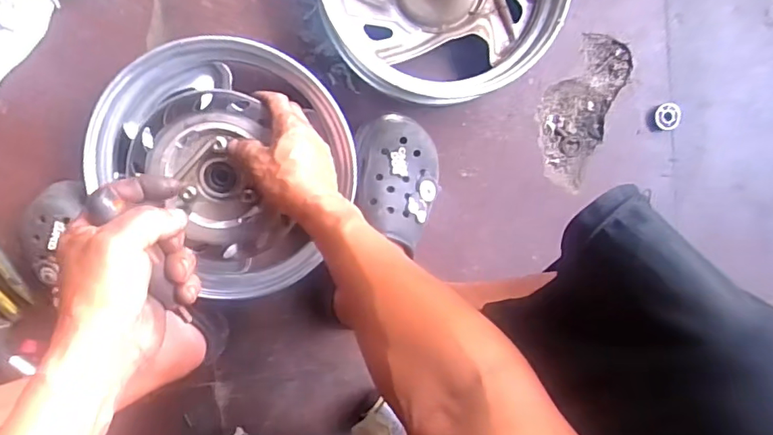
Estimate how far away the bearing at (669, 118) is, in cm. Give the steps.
Endpoints: (667, 102), (667, 131)
Actual span ≈ 3.6 cm
Span in pixels = 131 - 102 = 29 px
Focal length ≈ 520 px
Distance from the camera = focal length * actual span / span in pixels = 520 * 3.6 / 29 = 64.6 cm
